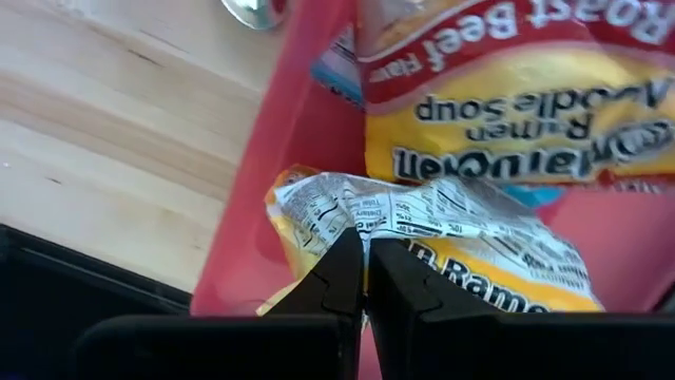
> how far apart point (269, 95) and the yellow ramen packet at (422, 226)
12.4 cm
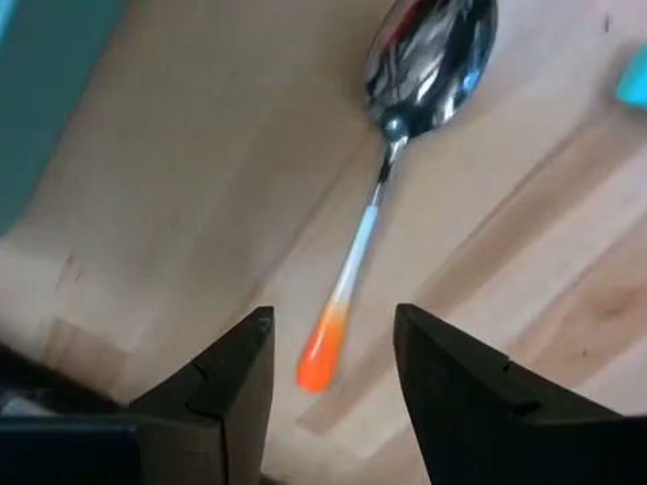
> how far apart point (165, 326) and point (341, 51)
14.0 cm
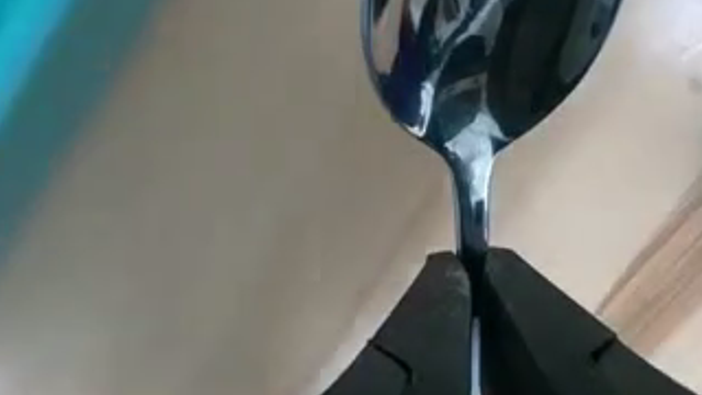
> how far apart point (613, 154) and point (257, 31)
9.6 cm
